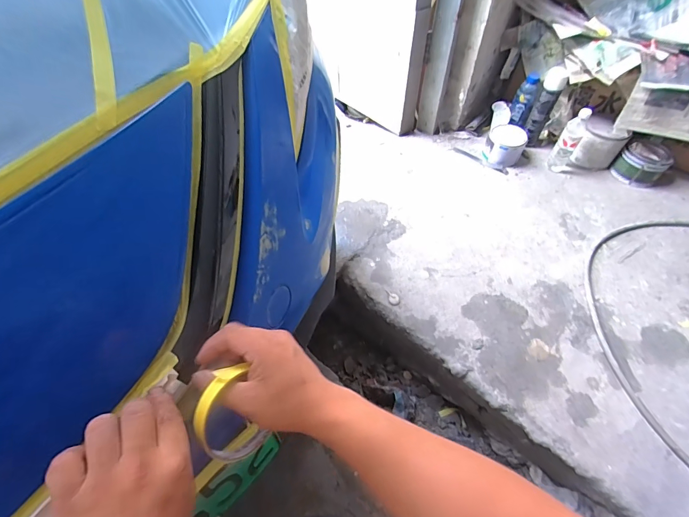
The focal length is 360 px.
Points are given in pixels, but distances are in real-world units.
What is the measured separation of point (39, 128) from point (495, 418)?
98.7cm

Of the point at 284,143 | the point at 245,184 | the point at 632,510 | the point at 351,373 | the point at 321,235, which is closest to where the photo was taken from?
the point at 245,184

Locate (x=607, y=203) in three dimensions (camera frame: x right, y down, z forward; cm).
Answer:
(91.4, -19.0, 126.5)

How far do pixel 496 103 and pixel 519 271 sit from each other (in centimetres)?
76.3

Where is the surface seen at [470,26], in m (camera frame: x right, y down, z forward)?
(0.412, -0.759, 1.191)

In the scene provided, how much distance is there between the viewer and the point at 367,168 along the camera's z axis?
1.344 metres

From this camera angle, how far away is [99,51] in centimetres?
28.9

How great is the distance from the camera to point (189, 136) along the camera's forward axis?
339 mm

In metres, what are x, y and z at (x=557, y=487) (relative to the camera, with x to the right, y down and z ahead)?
(0.494, 0.531, 0.846)

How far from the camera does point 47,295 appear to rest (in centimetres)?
25.9

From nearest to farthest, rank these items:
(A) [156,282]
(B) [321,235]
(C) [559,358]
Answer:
(A) [156,282] < (B) [321,235] < (C) [559,358]

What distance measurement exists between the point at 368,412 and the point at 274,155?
0.293 m

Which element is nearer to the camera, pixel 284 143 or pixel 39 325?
pixel 39 325

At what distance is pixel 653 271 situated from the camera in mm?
1092

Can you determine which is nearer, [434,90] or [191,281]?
[191,281]

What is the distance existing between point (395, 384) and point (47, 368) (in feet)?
2.970

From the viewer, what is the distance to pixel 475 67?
4.238ft

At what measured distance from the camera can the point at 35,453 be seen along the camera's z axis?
26.1cm

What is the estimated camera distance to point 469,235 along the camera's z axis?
1.146 meters

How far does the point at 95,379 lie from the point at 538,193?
4.470 feet

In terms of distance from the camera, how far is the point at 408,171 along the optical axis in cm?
134.5

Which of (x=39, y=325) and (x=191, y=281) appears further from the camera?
(x=191, y=281)

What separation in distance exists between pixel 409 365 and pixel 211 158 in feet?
2.868
